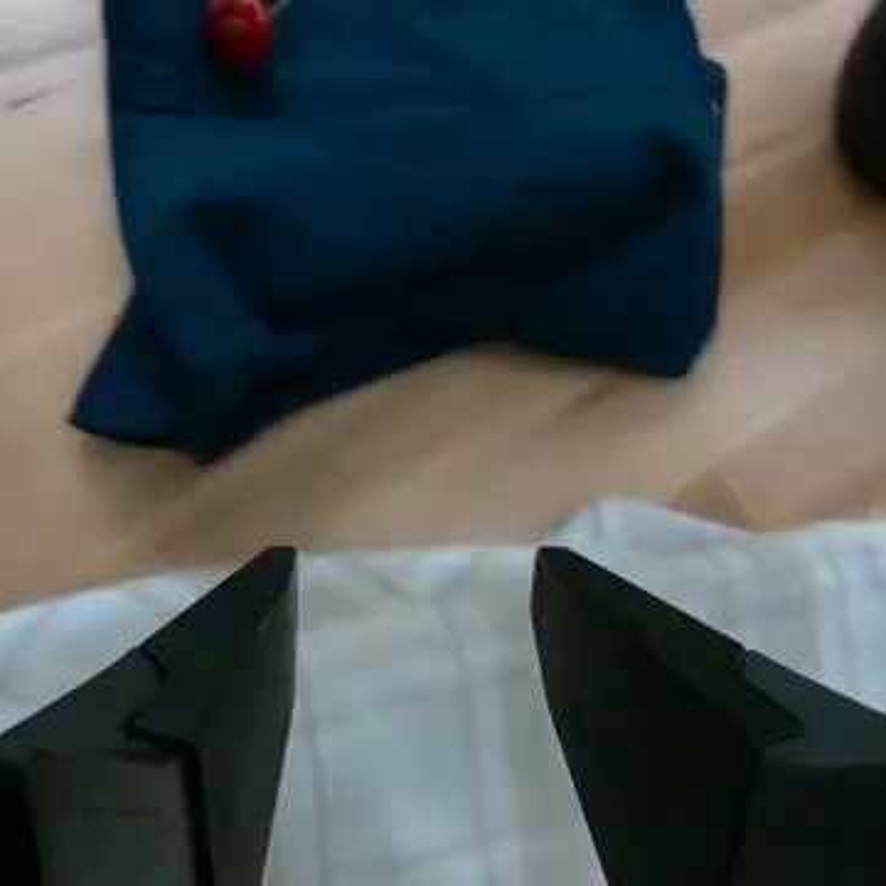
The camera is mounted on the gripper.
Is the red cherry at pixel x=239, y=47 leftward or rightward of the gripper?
left
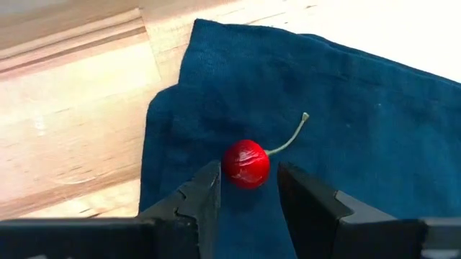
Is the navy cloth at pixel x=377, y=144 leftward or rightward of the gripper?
right
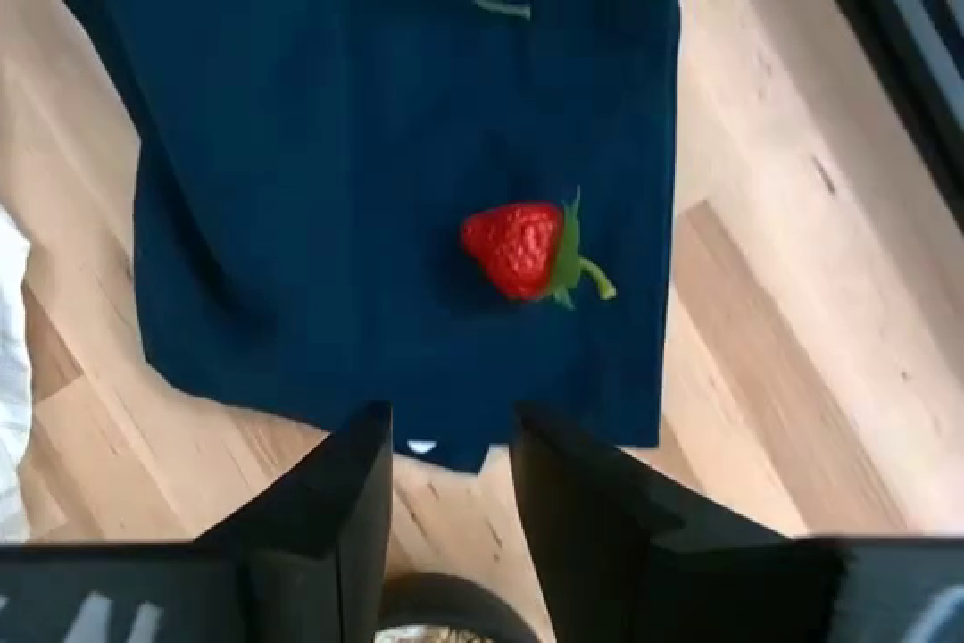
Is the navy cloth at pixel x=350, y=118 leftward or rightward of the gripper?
left
